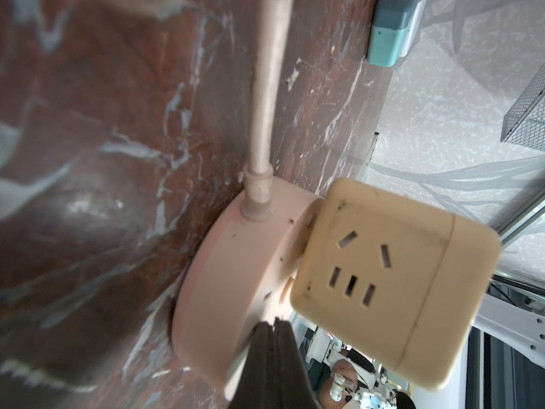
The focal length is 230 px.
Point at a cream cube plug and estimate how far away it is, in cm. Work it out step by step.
Position in the image: (398, 264)
Opposite edges: (361, 352), (422, 203)
Apparent size = sqrt((422 - 361)^2 + (352 - 203)^2) = 161 px
Real size: about 5.5 cm
Depth = focal length * real size / apparent size = 230 * 5.5 / 161 = 7.9 cm
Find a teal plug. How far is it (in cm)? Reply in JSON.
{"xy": [387, 43], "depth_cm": 19.5}
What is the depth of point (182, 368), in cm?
11.3
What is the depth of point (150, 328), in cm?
8.1
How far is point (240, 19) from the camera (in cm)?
6.8
